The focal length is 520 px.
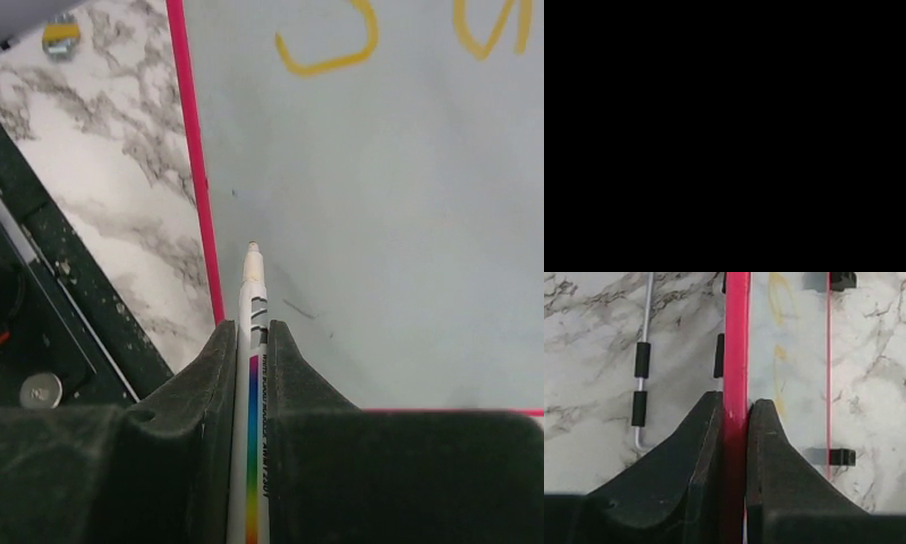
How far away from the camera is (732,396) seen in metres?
0.13

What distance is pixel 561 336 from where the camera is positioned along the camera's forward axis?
1.233 ft

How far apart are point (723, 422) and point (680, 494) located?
0.04m

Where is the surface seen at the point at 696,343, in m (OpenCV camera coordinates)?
(-0.021, -0.051, 0.405)

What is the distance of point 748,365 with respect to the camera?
13.5 centimetres

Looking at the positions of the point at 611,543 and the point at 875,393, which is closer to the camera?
the point at 611,543

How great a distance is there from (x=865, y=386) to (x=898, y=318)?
2.96 inches

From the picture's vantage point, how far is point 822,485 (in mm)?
87

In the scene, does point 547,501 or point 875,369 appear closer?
point 547,501

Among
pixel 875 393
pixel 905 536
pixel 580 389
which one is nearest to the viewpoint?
pixel 905 536

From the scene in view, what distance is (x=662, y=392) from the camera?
1.298 feet

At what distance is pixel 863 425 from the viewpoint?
0.45 m

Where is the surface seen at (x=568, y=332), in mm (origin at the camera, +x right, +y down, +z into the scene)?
(-112, -55, 377)

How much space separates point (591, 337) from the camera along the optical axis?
0.38 m

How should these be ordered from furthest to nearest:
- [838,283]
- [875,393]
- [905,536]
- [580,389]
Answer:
[875,393] → [838,283] → [580,389] → [905,536]

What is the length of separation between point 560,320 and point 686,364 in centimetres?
9.7

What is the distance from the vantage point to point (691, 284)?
1.330 ft

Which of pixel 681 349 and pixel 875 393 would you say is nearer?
pixel 681 349

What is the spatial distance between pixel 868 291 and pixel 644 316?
0.669ft

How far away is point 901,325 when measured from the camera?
0.47 m

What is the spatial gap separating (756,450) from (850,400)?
0.36 meters

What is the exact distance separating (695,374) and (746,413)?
279 mm

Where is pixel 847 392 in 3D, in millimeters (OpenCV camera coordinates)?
(105, -14, 444)
